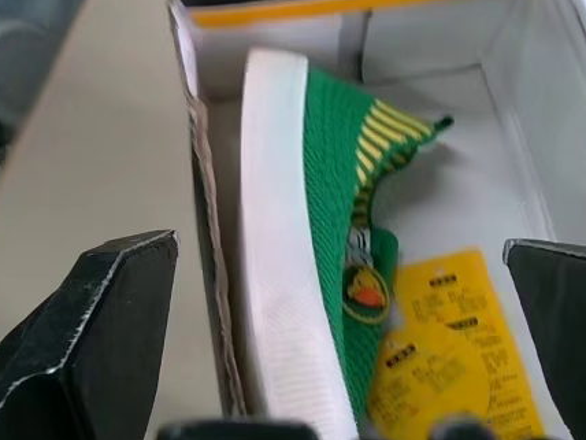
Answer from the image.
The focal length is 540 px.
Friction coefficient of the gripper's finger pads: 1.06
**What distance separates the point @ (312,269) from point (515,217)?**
Roughly 11.2 centimeters.

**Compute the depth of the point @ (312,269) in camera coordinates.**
Roughly 14.8 centimeters.

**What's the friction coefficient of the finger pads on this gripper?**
1.06

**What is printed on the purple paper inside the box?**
The paper is yellow, not purple; it has dark printing.

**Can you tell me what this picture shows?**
A gripper's dark fingers are over an open box holding a green, white and yellow knitted item, with yellow printed paper pieces beside it.

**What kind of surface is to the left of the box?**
A plain, beige-grey flat surface.

